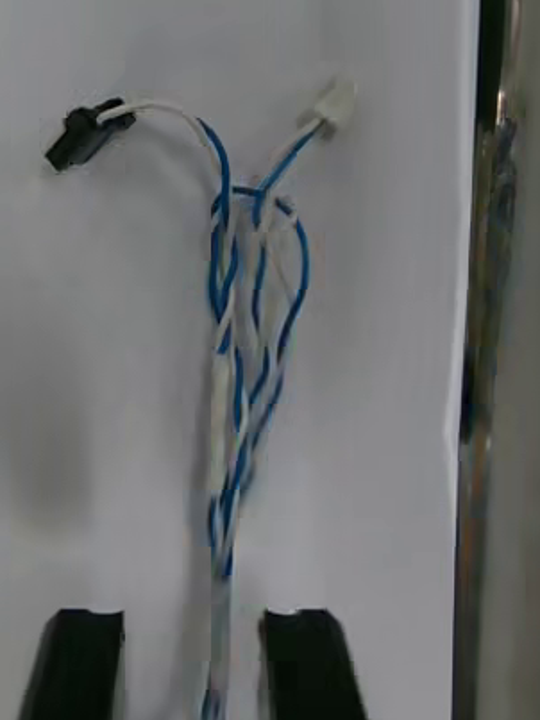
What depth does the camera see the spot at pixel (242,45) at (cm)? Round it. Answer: approximately 10 centimeters
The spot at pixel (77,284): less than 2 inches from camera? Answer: no
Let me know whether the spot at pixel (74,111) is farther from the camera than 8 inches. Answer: no
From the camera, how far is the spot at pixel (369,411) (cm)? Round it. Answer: approximately 13 centimeters
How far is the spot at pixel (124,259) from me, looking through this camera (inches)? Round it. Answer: approximately 4 inches
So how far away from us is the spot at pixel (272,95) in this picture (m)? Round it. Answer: approximately 0.10 meters
